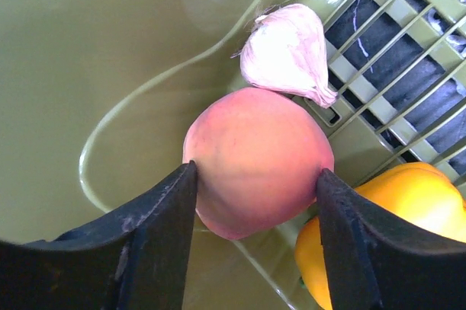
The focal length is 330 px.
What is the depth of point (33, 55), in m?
0.092
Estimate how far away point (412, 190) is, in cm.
13.4
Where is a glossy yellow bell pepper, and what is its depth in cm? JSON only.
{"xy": [412, 190], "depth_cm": 13.5}
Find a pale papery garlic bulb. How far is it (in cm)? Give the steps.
Pixel: (284, 68)
Edge pixels: (241, 69), (326, 52)
Span in pixels = √((326 − 241)² + (69 − 52)²) = 87 px
True span ≈ 4.2 cm
Distance = focal length × true span ÷ span in pixels = 330 × 4.2 ÷ 87 = 15.9 cm
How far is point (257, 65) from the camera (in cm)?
15.4
